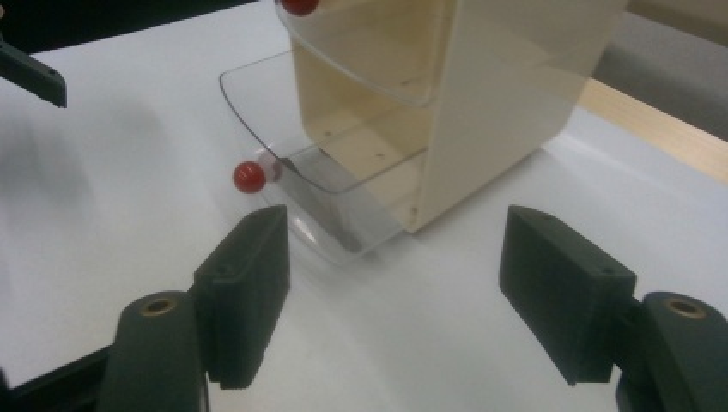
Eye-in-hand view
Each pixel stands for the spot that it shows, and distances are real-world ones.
How far are the spot at (601, 225) and the spot at (682, 74) from each other?
49.0 in.

How far are the spot at (153, 258) and the spot at (148, 234) from each other?
0.8 in.

How far are the spot at (455, 210) and the spot at (206, 105) from each other?
9.4 in.

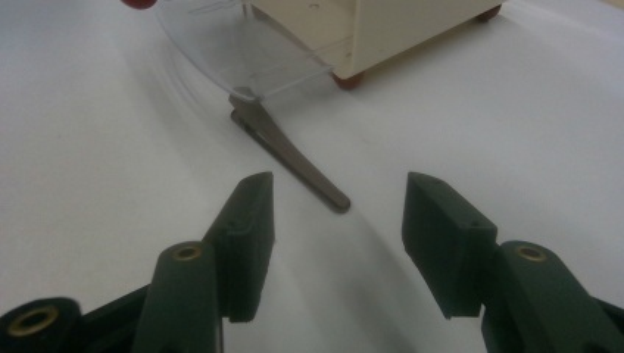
How far are the spot at (169, 21) and the spot at (112, 56) from each other?
2.0 in.

How far are the spot at (599, 169) and the spot at (401, 61) from each other?
4.5 in.

How far are the spot at (392, 19) and the spot at (89, 214) from each other?
6.2 in.

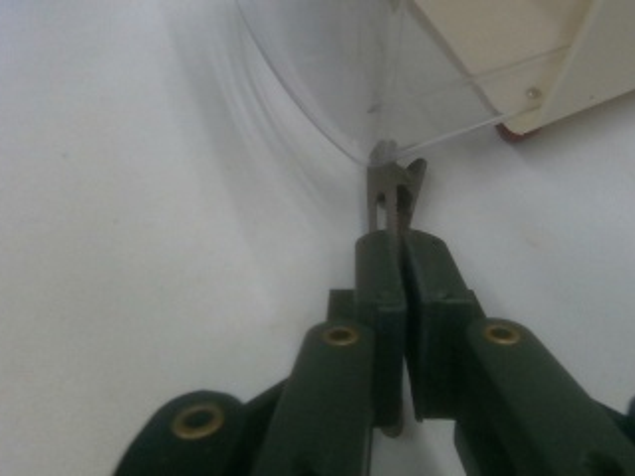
How far are the spot at (510, 352) and the spot at (572, 181) from each other?
3.8 in.

How far are the spot at (622, 54) and the spot at (401, 240) from each other?
3.1 in.

How far are the spot at (630, 127) and the spot at (147, 405) from each other?
6.9 in.

